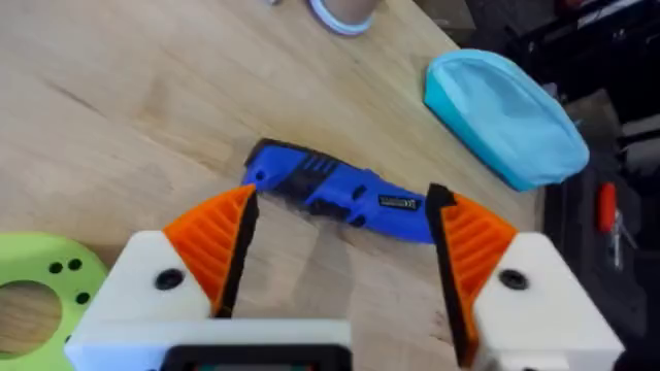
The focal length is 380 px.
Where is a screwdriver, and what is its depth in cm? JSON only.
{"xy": [335, 193], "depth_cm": 28.8}
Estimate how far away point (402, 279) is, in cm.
36.2
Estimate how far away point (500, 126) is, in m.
0.430
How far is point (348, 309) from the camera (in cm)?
32.2
